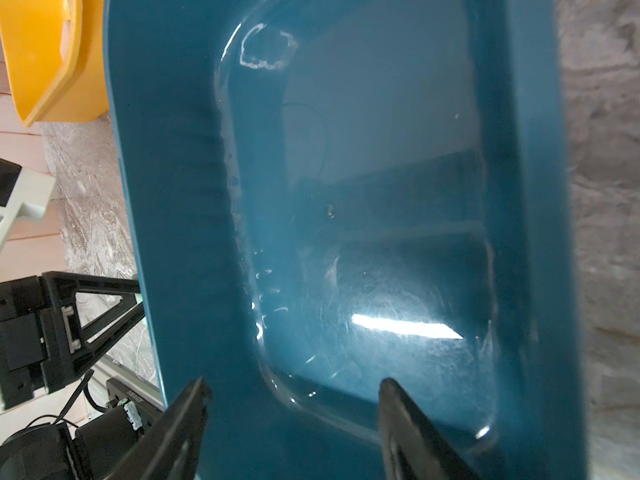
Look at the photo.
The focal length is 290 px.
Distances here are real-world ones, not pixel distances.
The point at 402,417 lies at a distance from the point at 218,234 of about 14.4 cm.
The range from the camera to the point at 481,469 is 12.7 cm.
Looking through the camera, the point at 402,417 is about 8.2 cm away.
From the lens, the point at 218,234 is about 18.4 cm away.
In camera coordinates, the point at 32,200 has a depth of 18.0 cm.
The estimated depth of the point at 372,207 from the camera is 13.7 cm.
